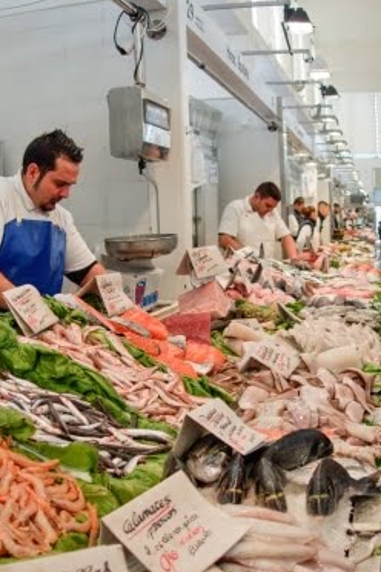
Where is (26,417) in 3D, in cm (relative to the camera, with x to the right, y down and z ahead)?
(-58, 46, 276)

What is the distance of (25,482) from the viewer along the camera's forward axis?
2286mm

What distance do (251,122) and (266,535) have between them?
44.1ft

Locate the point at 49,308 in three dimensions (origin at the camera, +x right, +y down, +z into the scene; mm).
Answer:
(-699, 112, 3916)

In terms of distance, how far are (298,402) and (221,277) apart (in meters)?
3.12

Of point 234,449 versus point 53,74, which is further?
point 53,74

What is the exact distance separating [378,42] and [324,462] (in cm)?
2315

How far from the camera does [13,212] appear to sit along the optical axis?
4.68m

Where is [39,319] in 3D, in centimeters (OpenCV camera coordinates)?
(-70, 15, 365)

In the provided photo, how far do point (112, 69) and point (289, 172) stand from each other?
9.77m

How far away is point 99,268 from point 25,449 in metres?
2.76

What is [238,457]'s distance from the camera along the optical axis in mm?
2603

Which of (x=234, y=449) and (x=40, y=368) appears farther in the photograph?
(x=40, y=368)

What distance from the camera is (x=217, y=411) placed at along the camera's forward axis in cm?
270

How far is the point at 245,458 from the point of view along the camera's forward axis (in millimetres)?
2630

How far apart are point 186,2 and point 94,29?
0.92 meters

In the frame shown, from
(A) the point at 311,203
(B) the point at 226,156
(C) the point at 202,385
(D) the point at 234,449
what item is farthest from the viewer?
(A) the point at 311,203

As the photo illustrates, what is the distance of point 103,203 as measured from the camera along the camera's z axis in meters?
7.64

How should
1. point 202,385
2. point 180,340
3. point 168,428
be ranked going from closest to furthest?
point 168,428 < point 202,385 < point 180,340

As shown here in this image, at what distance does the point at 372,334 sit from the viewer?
5.44 meters

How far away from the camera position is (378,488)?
261 cm

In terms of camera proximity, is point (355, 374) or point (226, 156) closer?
point (355, 374)

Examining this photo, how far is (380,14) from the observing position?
20.3m
